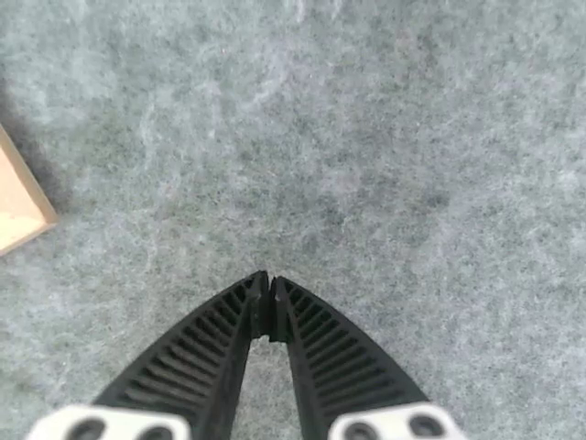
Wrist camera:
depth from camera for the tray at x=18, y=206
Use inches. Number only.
5
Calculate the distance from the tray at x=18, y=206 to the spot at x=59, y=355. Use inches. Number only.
2
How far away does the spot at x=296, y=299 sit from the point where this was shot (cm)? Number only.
12
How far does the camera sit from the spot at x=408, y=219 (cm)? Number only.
15
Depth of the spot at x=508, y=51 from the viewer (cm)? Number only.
15
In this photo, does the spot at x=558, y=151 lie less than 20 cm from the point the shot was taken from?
Yes
